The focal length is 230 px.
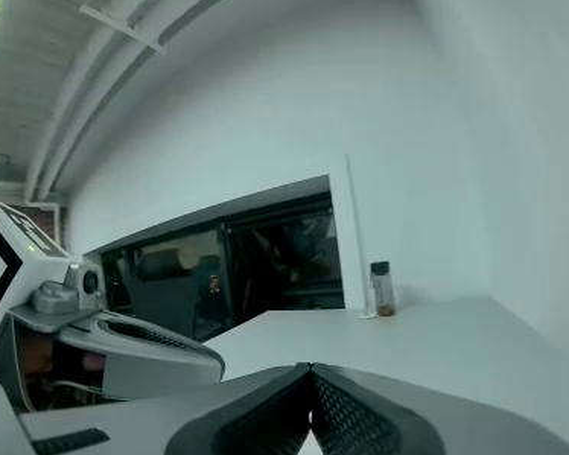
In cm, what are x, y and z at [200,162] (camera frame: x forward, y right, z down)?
(142.9, -53.5, -41.7)

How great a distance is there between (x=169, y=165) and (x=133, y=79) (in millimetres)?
1011

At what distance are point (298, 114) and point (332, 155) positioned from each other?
30.2 cm

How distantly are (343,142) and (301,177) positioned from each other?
0.246 m

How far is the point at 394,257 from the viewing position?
0.850 metres

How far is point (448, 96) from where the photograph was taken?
77.2 cm

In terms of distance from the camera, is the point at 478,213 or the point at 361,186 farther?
the point at 361,186

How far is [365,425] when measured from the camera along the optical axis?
5.5 centimetres

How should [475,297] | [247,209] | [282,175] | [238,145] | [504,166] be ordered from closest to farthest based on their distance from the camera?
[504,166]
[475,297]
[282,175]
[238,145]
[247,209]

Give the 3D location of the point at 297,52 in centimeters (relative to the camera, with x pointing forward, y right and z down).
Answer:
(115.5, 5.1, -98.7)

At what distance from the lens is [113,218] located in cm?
206.1

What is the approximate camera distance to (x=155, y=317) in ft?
4.285

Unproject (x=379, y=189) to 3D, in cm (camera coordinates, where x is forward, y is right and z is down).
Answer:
(90.3, 38.9, -16.3)

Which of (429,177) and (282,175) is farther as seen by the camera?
(282,175)

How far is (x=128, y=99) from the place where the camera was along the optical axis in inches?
76.40

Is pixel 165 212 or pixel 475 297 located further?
pixel 165 212

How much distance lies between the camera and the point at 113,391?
91 millimetres

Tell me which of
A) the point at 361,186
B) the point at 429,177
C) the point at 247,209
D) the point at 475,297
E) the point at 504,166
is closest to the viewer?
the point at 504,166

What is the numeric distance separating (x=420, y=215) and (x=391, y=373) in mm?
653

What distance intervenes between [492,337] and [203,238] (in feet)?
6.018

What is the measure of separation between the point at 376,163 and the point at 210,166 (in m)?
0.952

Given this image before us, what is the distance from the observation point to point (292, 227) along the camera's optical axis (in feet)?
4.793

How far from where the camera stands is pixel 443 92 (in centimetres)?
78.1
